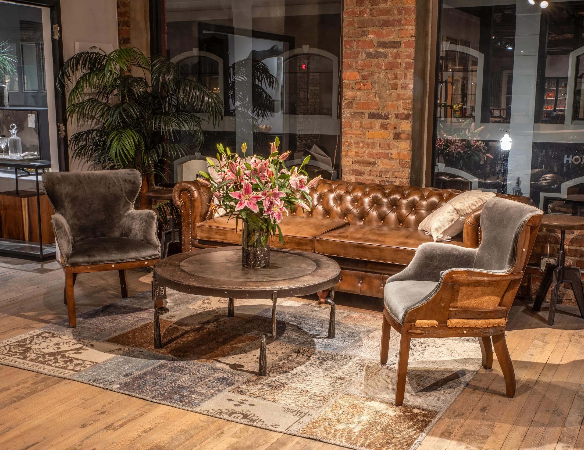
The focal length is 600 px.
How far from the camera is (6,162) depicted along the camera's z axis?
20.1 ft

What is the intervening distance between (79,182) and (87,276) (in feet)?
3.81

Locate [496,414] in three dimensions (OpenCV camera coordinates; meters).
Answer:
(1.01, 0.94, 2.98)

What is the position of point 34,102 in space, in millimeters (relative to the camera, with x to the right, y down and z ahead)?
(-3005, -1430, 7066)

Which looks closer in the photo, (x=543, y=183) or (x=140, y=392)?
(x=140, y=392)

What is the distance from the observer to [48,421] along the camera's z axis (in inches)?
113

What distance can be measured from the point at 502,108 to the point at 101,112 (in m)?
3.79

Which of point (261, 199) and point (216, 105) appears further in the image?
point (216, 105)

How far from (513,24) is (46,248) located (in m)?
4.93

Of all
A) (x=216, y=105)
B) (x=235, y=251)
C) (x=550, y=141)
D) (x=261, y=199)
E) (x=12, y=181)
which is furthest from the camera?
(x=12, y=181)

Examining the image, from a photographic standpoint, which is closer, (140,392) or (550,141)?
(140,392)

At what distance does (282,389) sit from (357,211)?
2.26 meters

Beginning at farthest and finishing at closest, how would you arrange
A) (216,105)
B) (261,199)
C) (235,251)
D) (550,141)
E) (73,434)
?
(216,105), (550,141), (235,251), (261,199), (73,434)

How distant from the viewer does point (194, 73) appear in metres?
6.41

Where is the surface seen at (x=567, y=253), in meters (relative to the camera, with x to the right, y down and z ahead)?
(2.19, 0.23, 4.81)

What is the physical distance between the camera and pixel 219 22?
20.3ft

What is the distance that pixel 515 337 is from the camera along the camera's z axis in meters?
4.05

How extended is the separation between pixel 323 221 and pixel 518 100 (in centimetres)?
191

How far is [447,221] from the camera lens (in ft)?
14.4

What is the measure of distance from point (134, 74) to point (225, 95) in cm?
108

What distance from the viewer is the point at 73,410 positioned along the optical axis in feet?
9.75

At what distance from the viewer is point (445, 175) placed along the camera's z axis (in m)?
5.43

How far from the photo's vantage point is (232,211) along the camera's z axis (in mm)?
3518
